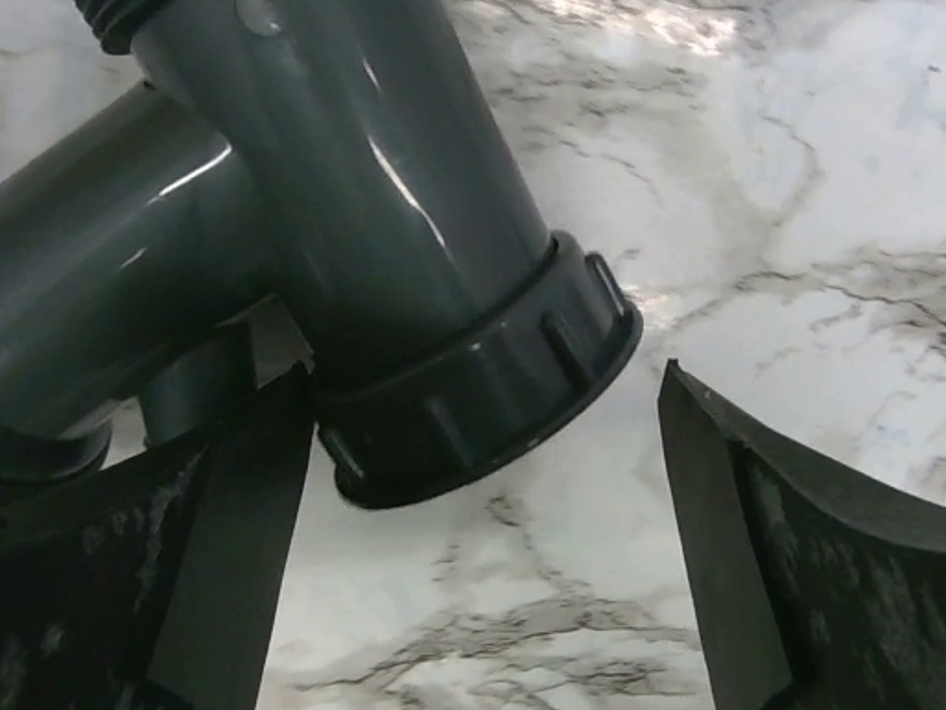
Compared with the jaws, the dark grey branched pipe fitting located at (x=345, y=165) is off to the left.
